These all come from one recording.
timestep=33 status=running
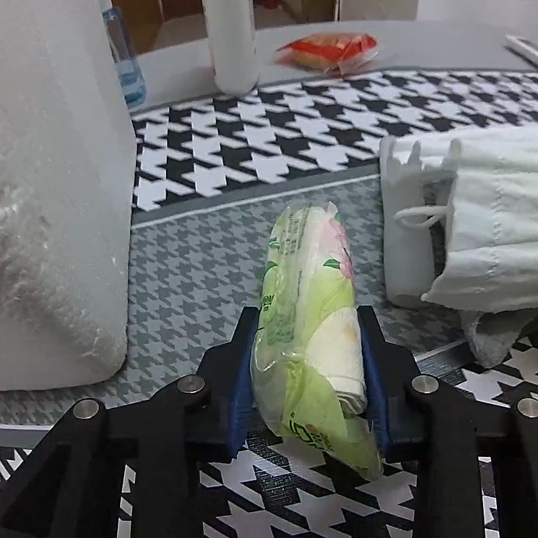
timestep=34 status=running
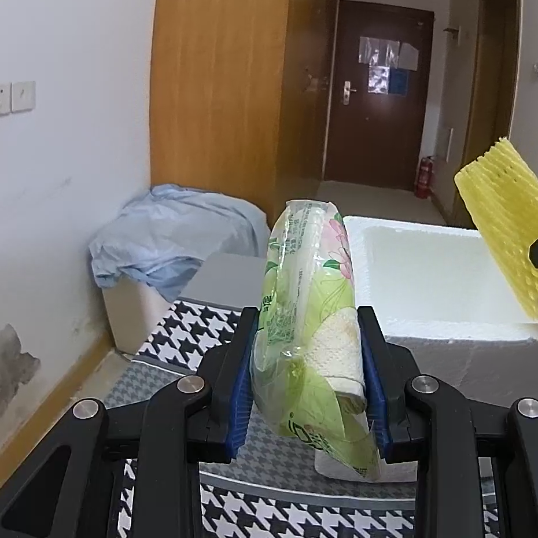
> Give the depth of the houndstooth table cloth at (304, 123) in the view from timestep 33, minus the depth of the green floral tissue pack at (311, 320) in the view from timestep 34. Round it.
5 inches
